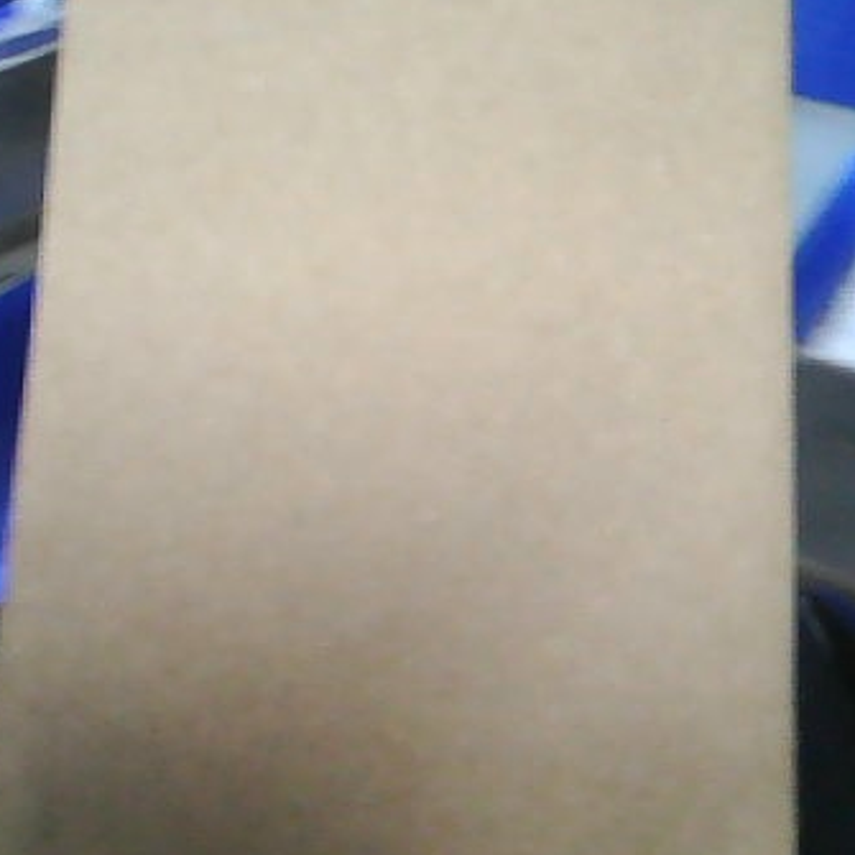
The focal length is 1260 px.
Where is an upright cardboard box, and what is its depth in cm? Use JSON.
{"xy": [407, 353], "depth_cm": 8.1}
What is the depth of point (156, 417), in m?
0.081
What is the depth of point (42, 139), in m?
0.573
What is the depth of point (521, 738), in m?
0.079
